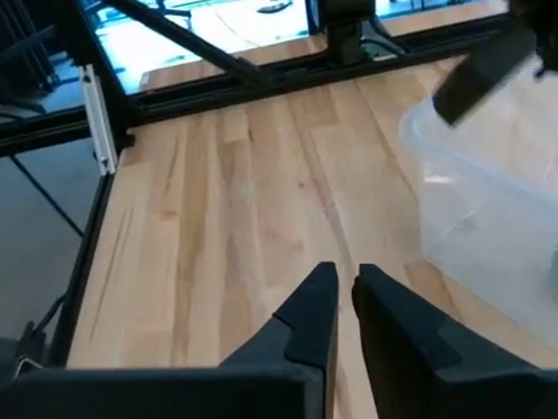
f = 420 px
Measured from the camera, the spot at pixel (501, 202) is 26.2 cm away.
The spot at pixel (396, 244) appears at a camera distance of 40.9 cm.
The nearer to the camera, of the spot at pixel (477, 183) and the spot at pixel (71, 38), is the spot at pixel (477, 183).
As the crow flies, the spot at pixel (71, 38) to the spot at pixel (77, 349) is 39.9 cm.
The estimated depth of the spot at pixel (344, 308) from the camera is 37.0 cm.
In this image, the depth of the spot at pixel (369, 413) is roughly 30.5 cm.
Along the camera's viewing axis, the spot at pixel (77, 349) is 39.8 cm out.
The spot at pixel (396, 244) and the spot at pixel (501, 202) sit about 15.4 cm from each other.
